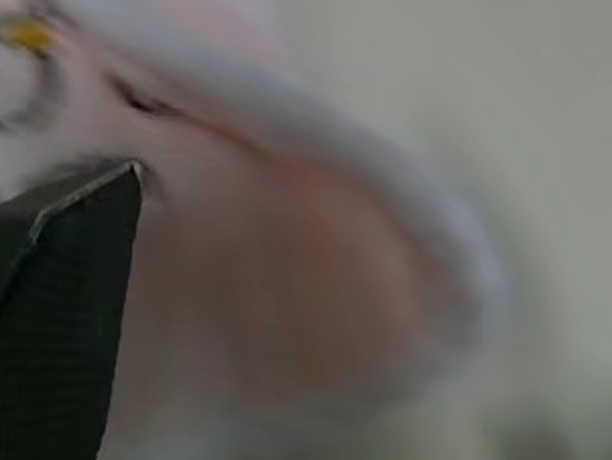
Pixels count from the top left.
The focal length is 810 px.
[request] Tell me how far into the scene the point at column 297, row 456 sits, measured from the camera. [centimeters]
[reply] 14.2 cm
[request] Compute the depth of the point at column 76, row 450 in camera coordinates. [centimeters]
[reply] 8.2 cm
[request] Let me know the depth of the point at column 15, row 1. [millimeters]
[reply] 142 mm
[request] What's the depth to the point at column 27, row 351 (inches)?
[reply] 2.8 in
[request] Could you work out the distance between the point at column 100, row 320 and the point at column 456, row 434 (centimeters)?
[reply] 9.9 cm
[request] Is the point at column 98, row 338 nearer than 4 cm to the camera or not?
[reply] no
